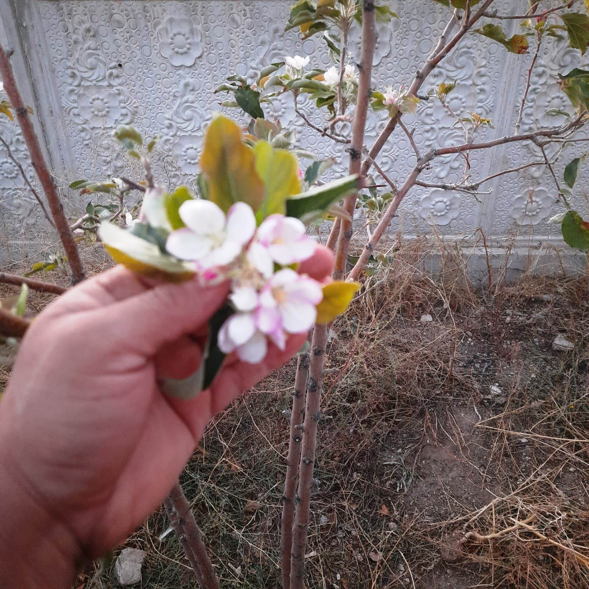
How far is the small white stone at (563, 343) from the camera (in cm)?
158.4
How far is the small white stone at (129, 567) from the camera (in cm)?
99.4
